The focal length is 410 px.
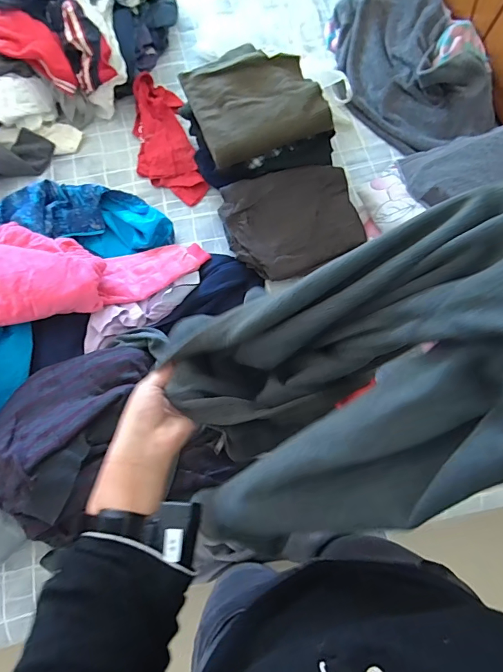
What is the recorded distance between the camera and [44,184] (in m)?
0.936

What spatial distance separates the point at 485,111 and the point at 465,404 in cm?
116.0

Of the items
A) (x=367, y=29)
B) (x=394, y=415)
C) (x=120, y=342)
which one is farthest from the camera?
(x=367, y=29)

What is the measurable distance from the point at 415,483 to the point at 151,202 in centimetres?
95.9

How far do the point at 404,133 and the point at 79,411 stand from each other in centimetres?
107.7

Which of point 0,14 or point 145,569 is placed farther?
point 0,14

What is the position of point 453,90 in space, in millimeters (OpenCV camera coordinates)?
(527, -640, 1064)

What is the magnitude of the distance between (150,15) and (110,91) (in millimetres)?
289

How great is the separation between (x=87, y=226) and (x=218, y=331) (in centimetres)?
73.0

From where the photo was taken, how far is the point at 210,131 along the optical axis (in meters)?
0.928

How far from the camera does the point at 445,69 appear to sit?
3.452ft

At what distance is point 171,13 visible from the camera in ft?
4.054

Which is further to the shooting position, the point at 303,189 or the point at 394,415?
the point at 303,189

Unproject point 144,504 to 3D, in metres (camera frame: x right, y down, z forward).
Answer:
(-0.092, 0.146, 0.359)

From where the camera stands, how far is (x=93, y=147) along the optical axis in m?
1.113

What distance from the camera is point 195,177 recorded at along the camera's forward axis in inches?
42.25

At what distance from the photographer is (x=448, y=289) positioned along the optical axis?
257mm

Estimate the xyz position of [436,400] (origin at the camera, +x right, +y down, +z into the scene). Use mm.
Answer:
(120, 42, 263)

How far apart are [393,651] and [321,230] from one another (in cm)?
87.2

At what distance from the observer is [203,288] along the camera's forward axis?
0.913 meters

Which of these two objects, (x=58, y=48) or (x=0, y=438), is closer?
(x=0, y=438)

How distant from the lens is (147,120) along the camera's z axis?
3.642 ft

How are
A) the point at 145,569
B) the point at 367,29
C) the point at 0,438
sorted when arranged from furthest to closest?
the point at 367,29, the point at 0,438, the point at 145,569
